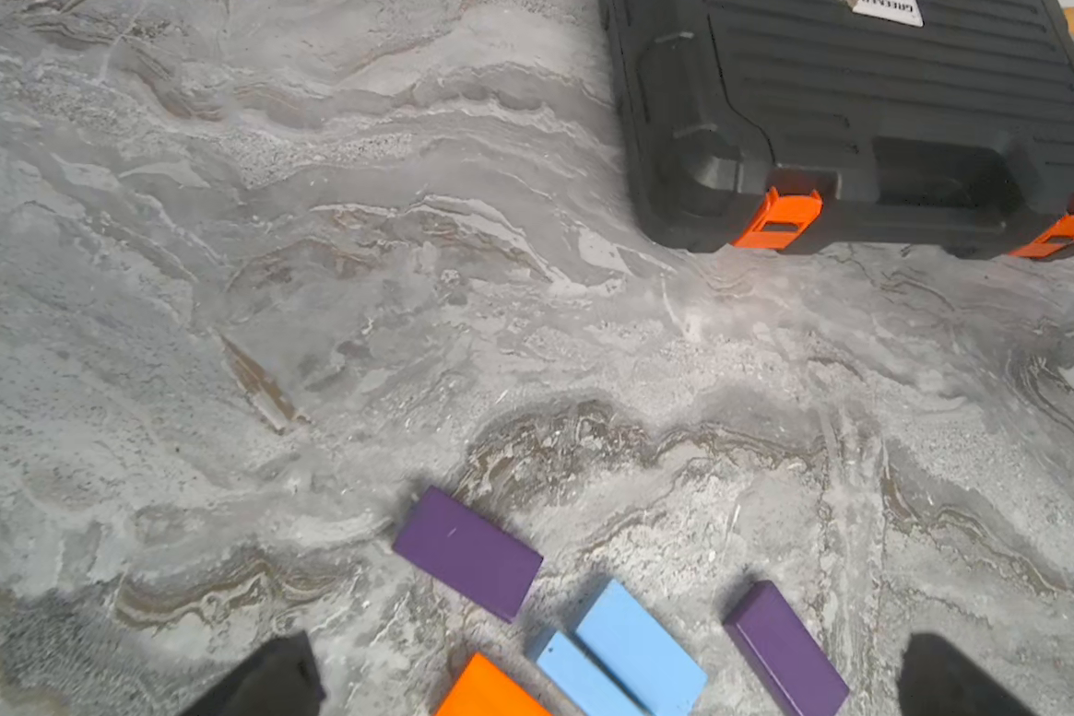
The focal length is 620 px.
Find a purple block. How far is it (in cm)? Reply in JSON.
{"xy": [470, 552], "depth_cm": 26.8}
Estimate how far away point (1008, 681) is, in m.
0.339
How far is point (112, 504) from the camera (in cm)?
24.8
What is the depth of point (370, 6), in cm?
37.8
